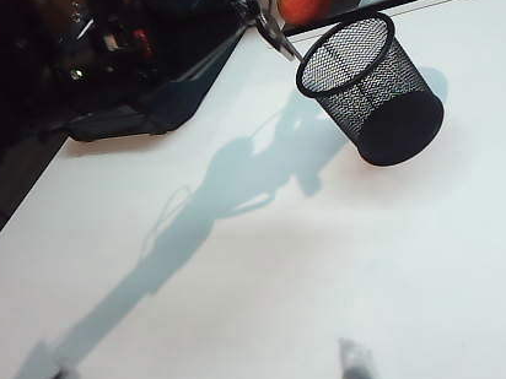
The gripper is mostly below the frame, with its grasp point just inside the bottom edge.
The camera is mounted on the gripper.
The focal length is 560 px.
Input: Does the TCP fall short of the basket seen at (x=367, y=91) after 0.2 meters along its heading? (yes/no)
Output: Yes
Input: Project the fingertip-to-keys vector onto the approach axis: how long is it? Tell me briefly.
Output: 0.344 meters.
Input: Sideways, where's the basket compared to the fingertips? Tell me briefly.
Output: Something like 0.084 meters right.
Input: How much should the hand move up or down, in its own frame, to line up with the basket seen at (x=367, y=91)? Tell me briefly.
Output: Go 0.100 meters down.
